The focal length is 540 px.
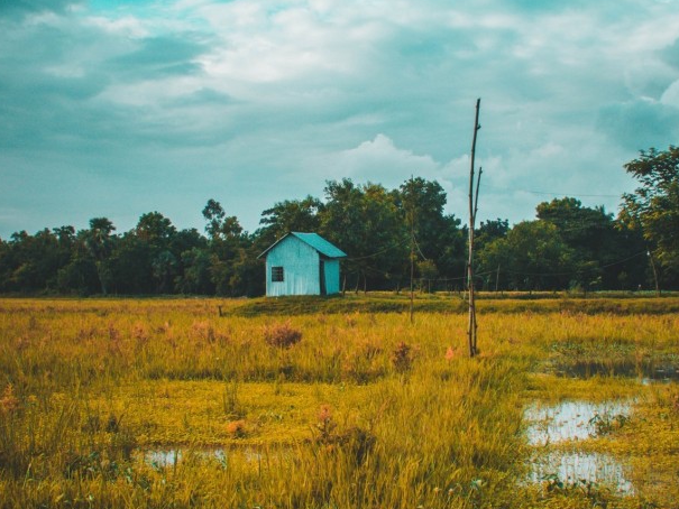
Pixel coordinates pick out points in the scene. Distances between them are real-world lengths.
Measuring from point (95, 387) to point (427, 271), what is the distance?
1470 inches

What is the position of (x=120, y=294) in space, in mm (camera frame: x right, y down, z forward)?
(-24923, 4682, 63356)

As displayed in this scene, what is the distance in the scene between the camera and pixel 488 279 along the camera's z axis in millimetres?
53680

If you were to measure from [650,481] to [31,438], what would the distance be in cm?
608

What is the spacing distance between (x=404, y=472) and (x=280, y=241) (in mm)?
32703

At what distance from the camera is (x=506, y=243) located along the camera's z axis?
166 ft

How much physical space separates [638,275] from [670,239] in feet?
93.3

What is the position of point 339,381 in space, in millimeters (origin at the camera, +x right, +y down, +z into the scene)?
(7, 2345, 9787)

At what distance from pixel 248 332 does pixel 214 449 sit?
10.1 metres

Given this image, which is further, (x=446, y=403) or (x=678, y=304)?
(x=678, y=304)

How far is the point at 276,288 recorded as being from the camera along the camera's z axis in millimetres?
36423

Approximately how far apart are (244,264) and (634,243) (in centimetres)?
4358

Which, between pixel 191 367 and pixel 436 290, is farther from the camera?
pixel 436 290

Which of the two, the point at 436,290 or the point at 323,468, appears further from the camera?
the point at 436,290

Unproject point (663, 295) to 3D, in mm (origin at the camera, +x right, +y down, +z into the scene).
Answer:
(21771, 2756, 34678)

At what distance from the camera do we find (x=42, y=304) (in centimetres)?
3955

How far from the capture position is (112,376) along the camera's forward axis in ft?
33.7

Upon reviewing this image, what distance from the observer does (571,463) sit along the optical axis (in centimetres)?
534

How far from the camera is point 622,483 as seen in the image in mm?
4762

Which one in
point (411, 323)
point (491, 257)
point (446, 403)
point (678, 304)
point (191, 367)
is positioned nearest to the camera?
point (446, 403)

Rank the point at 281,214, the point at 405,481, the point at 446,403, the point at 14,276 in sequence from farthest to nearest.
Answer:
the point at 14,276 > the point at 281,214 > the point at 446,403 > the point at 405,481

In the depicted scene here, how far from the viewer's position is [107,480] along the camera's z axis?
181 inches

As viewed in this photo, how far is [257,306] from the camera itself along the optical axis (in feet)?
99.4
